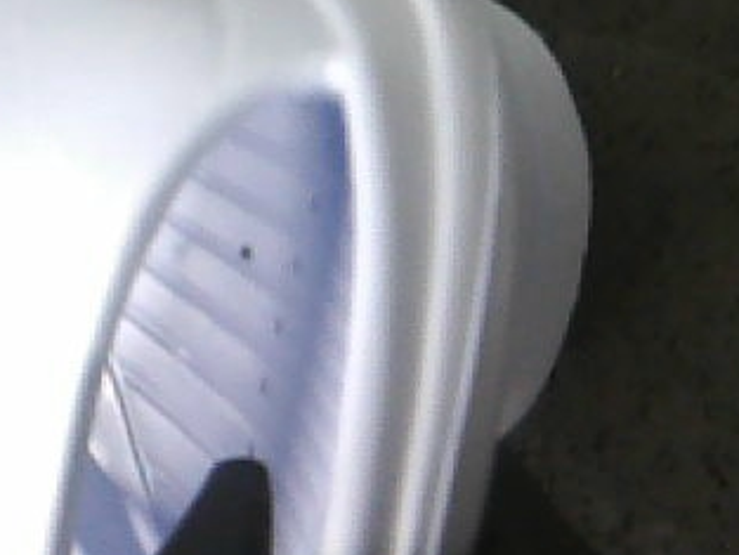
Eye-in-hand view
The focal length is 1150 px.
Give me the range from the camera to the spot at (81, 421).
5.9 inches
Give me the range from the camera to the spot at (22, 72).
6.5 inches
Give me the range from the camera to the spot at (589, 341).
7.8 inches
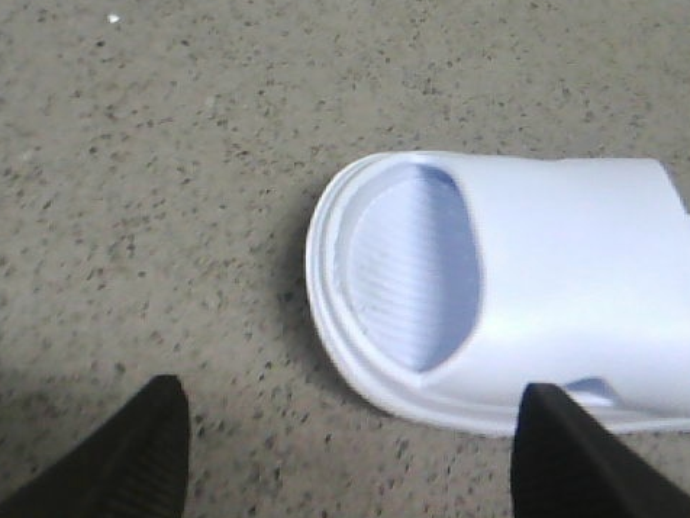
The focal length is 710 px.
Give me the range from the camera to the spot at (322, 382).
8.8 inches
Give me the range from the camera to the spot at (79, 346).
7.8 inches
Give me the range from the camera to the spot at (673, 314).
8.7 inches
